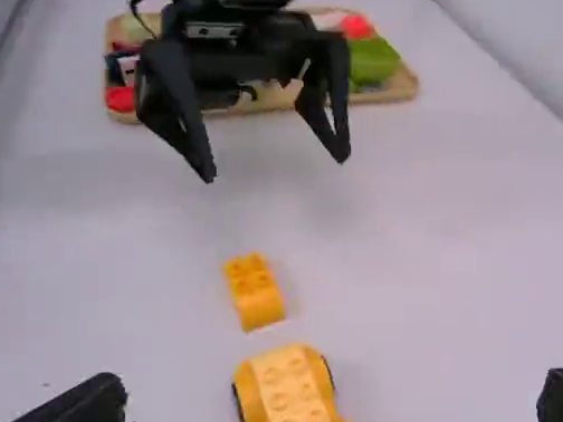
(1) In a NumPy image array indexed as img[row, col] with row 0 at the top, is the row index of the dark wheel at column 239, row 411 smaller than that of the block at column 257, row 297?
A. yes
B. no
Solution: B. no
(2) With image rows numbered from the top starting at zero, is the row number of the dark wheel smaller than that of the block at column 257, row 297?
A. yes
B. no
Solution: B. no
(3) In the camera's view, which way, right or left, should the dark wheel be pushed to move it away from the gripper?
A. right
B. left
Solution: B. left
